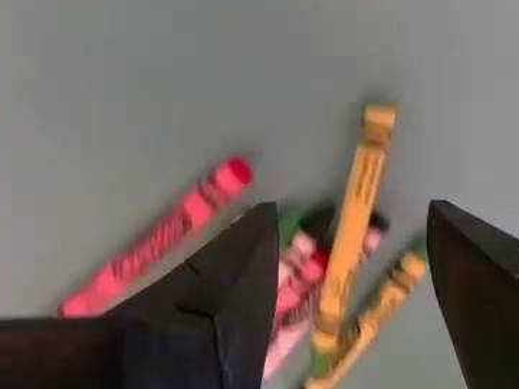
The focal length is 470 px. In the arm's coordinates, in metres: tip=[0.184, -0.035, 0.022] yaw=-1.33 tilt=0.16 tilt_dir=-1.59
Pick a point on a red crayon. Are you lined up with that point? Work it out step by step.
Red crayon: pixel (229, 180)
Spot straight below the gripper: (329, 174)
Gap right in the image ≈ -0.028 m
Gap up in the image ≈ 0.003 m
Image right, in the arm's axes = (cos(yaw), sin(yaw)) = (cos(-1.33), sin(-1.33)) = (0.238, -0.971)
Image up, in the arm's axes = (-sin(yaw), cos(yaw)) = (0.971, 0.238)
Move = gap right × image right + gap up × image up = -0.028 × (0.238, -0.971) + 0.003 × (0.971, 0.238) = (-0.004, 0.028) m
Goal = tip + move = (0.184, -0.035) + (-0.004, 0.028) = (0.180, -0.007) m
Distance to move = √((-0.004)² + 0.028²) = 0.028 m
Lined up (within 0.02 m)? 0.028 ≥ 0.02, so no
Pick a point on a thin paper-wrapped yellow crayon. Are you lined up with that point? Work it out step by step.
Thin paper-wrapped yellow crayon: pixel (398, 283)
Spot straight below the gripper: (329, 174)
Gap right in the image ≈ 0.023 m
Gap up in the image ≈ -0.037 m
Image right, in the arm's axes = (cos(yaw), sin(yaw)) = (cos(-1.33), sin(-1.33)) = (0.238, -0.971)
Image up, in the arm's axes = (-sin(yaw), cos(yaw)) = (0.971, 0.238)
Move = gap right × image right + gap up × image up = 0.023 × (0.238, -0.971) + (-0.037) × (0.971, 0.238) = (-0.030, -0.031) m
Goal = tip + move = (0.184, -0.035) + (-0.030, -0.031) = (0.154, -0.066) m
Distance to move = √((-0.030)² + (-0.031)²) = 0.043 m
Lined up (within 0.02 m)? 0.043 ≥ 0.02, so no
